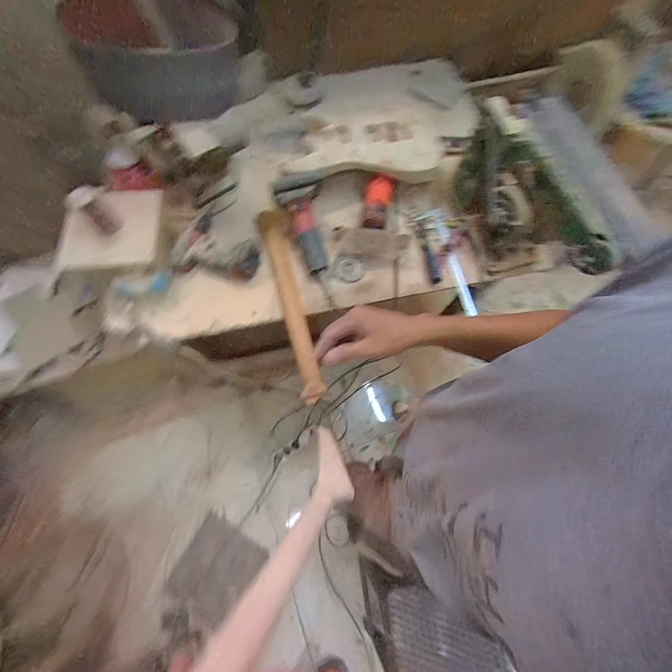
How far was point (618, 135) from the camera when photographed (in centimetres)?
117.4

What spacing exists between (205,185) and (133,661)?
1.57m

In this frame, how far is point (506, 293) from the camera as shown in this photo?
4.842 feet

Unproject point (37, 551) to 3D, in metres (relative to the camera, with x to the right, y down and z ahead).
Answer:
(-1.072, 0.774, 1.072)

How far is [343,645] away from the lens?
1079 millimetres

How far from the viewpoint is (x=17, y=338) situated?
3.559 feet

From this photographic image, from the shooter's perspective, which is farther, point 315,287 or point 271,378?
point 271,378

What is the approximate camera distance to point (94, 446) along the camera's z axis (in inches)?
50.53

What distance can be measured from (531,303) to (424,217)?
0.99 metres

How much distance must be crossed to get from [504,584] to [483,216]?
79.2 cm

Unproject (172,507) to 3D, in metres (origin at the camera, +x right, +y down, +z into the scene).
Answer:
(-0.681, 0.715, 1.246)

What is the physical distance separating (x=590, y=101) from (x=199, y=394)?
6.199 feet

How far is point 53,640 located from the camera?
0.96 m

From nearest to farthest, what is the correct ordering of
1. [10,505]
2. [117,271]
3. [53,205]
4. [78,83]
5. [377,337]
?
1. [377,337]
2. [117,271]
3. [78,83]
4. [53,205]
5. [10,505]

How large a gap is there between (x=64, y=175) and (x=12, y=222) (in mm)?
251

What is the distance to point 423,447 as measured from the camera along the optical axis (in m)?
0.40

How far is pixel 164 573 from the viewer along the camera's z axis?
114.2 cm

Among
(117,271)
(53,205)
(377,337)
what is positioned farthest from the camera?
(53,205)

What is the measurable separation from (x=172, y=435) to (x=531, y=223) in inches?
61.58

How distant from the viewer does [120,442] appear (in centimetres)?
132.9

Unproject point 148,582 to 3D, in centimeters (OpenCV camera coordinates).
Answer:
(-70.8, 93.1, 113.0)

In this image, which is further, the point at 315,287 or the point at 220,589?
the point at 220,589

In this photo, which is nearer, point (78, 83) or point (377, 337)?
point (377, 337)
